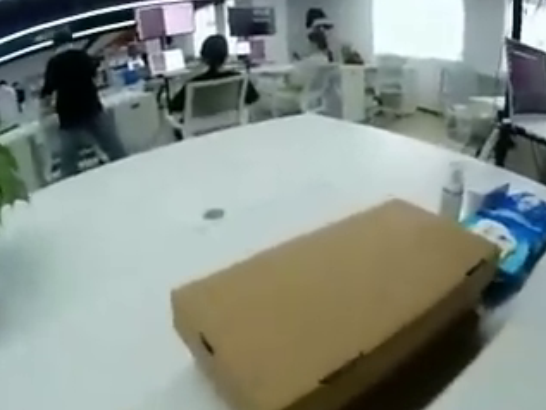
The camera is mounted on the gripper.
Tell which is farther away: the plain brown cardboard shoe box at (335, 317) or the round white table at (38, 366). The round white table
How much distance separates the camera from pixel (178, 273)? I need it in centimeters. 49.2 centimetres
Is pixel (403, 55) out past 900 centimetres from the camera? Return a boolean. False
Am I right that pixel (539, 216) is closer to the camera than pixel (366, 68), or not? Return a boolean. True
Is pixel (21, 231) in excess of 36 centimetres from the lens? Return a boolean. True
